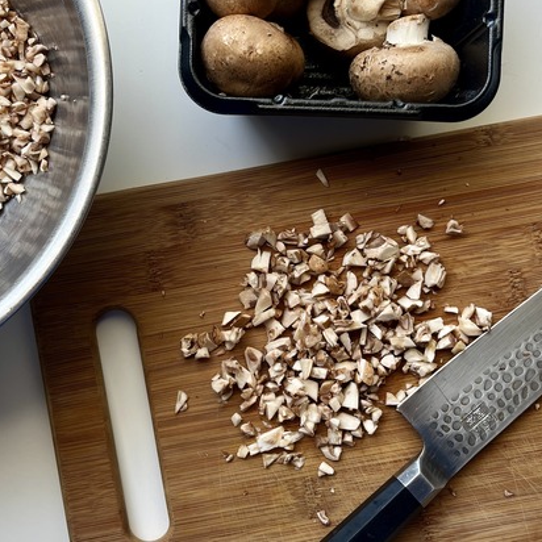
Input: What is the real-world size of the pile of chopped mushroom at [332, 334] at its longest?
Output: 6.6 in
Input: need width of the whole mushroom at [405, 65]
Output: 2.0 in
